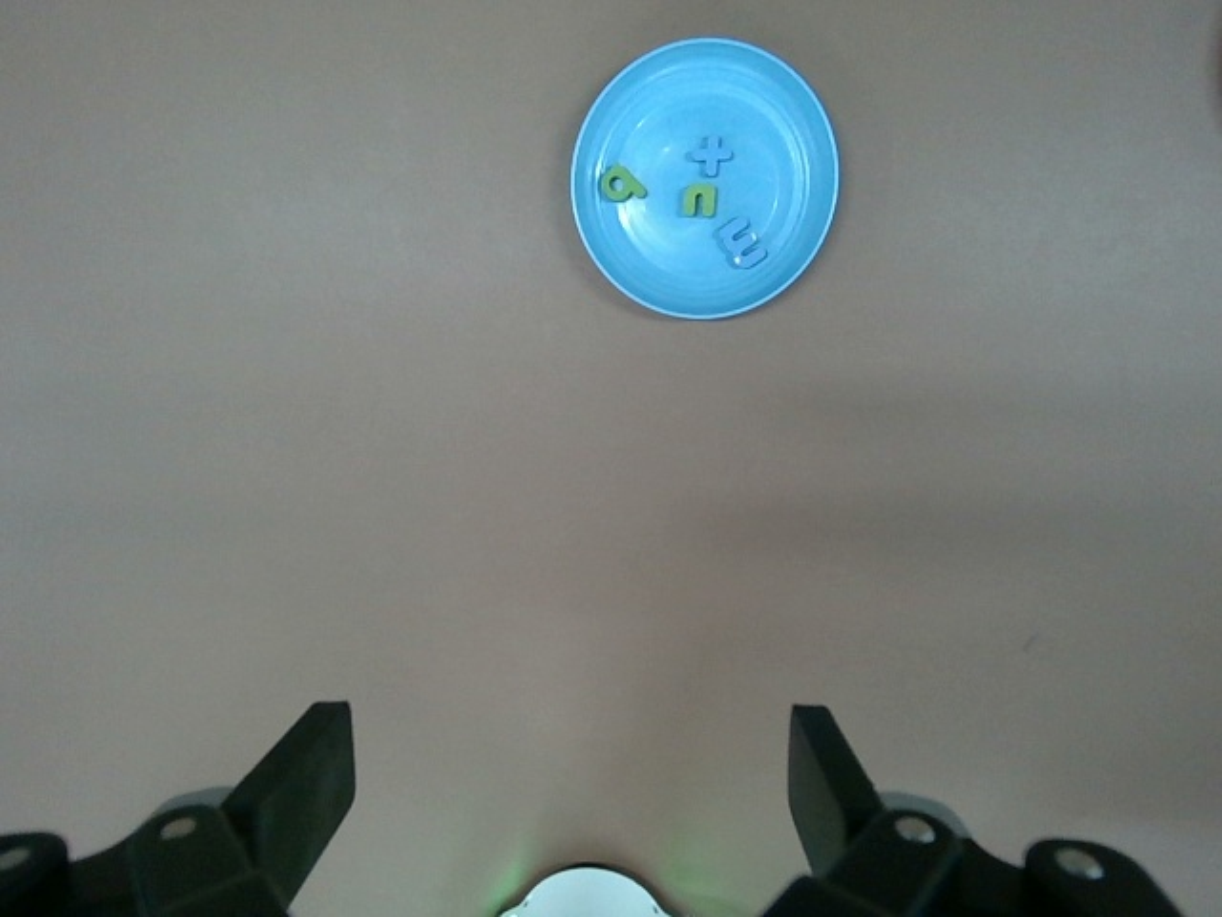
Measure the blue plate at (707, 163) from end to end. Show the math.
True size ~ 20.0 cm
Endpoints: (704, 39), (704, 318)
Apparent size = 318 - 39 = 279 px
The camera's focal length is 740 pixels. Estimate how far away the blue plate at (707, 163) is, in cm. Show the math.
Distance = focal length * true size / apparent size = 740 * 20.0 / 279 = 53.0 cm
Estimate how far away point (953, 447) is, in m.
0.611
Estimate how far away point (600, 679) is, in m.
0.669
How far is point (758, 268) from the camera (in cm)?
57.7
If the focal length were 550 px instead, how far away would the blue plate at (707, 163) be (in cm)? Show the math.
Distance = focal length * true size / apparent size = 550 * 20.0 / 279 = 39.4 cm
